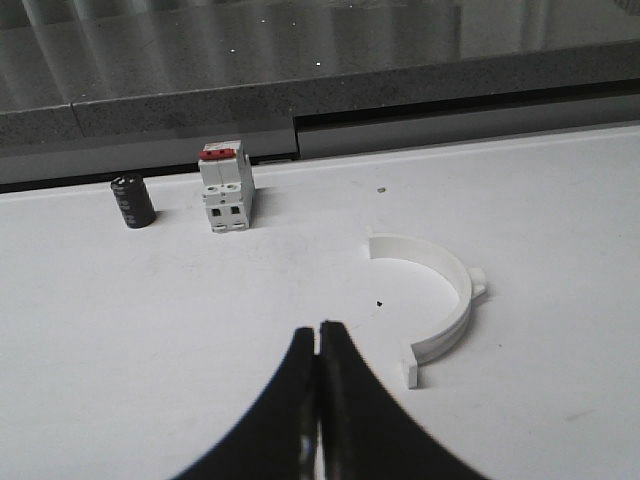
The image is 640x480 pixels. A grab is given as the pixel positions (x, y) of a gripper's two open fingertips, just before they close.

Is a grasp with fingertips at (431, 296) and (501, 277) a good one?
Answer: Yes

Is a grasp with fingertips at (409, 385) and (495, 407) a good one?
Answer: No

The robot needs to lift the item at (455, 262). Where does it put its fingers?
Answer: [[440, 293], [498, 285]]

